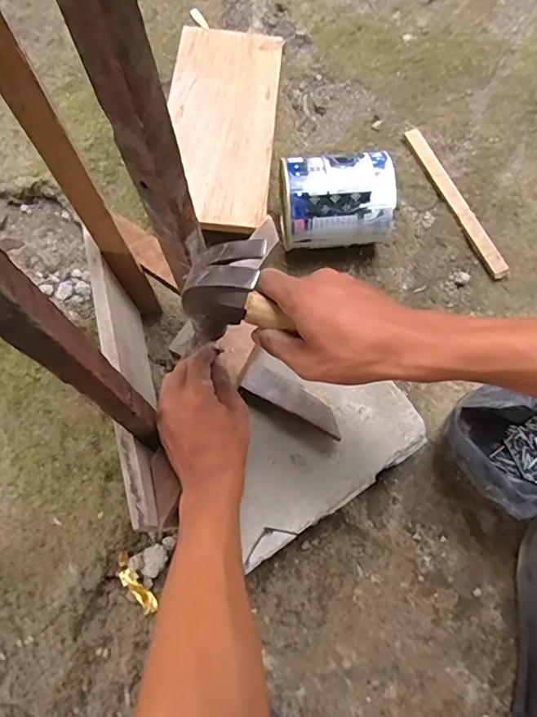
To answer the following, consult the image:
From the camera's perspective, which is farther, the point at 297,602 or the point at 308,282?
the point at 297,602

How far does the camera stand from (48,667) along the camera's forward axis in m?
0.515

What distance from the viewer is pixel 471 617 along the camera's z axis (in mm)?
536

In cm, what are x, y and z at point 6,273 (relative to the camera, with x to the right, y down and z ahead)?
(-11.4, -3.7, 21.7)

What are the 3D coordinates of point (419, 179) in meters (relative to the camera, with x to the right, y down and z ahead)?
(0.209, -0.249, 0.691)

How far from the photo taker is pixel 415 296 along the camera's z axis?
64.4 centimetres

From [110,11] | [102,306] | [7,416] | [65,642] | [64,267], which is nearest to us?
[110,11]

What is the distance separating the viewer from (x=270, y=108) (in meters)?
0.693

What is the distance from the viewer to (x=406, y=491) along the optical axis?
1.880 ft

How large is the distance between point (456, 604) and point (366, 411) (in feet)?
0.768

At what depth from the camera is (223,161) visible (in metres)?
0.653

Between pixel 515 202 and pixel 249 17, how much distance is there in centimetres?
49.6

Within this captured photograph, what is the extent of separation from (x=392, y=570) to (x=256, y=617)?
0.516 ft

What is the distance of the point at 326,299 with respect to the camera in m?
0.331

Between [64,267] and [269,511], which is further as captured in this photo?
[64,267]

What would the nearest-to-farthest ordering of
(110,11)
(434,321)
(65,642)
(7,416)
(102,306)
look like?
1. (110,11)
2. (434,321)
3. (102,306)
4. (65,642)
5. (7,416)

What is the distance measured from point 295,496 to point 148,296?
0.936ft

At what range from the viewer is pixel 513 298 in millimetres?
645

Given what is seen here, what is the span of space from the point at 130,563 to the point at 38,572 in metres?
0.097

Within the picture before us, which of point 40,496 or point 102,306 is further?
point 40,496

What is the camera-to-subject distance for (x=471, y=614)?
0.536 metres

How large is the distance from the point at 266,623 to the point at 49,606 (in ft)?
0.762

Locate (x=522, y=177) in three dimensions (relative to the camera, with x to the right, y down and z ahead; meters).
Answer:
(0.352, -0.250, 0.688)
